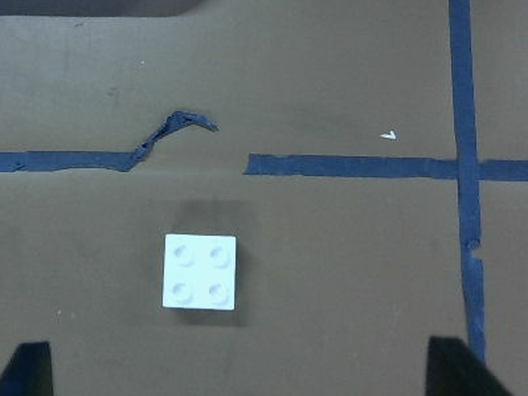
Looking at the block, how wide is it?
=> Something like 31 millimeters.
Could you estimate how far the block is from the camera?
=> Close to 274 millimeters.
